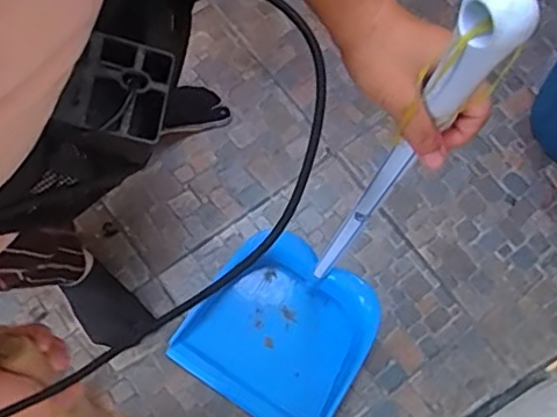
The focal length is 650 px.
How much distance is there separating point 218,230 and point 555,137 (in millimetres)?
640

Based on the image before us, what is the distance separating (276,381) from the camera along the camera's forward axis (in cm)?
106.7

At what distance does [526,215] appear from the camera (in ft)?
3.906

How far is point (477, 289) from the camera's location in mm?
1144

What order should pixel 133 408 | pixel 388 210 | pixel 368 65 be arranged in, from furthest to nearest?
1. pixel 388 210
2. pixel 133 408
3. pixel 368 65

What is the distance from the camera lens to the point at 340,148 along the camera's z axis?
1.216 m

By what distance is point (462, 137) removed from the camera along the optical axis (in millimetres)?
431

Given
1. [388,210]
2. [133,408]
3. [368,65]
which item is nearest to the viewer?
[368,65]

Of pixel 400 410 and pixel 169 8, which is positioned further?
pixel 400 410

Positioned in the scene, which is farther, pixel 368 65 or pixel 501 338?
pixel 501 338

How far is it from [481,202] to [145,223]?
0.609m

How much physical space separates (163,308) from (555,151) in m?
0.770

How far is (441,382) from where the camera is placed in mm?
1095

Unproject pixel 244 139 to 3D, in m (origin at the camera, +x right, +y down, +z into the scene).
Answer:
(-0.062, -0.127, 1.199)

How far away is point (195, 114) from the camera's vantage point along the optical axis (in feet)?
3.926

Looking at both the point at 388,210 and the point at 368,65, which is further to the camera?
the point at 388,210

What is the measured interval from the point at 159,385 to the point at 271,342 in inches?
7.60

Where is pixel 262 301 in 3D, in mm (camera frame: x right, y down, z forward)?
(-27, 156, 1102)

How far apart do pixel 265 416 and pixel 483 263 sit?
0.462m

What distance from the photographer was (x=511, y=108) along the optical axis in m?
1.250

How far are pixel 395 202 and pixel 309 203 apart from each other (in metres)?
0.156

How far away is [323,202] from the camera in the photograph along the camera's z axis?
1.179 metres

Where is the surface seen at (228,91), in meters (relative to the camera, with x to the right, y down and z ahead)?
(-0.094, -0.221, 1.224)
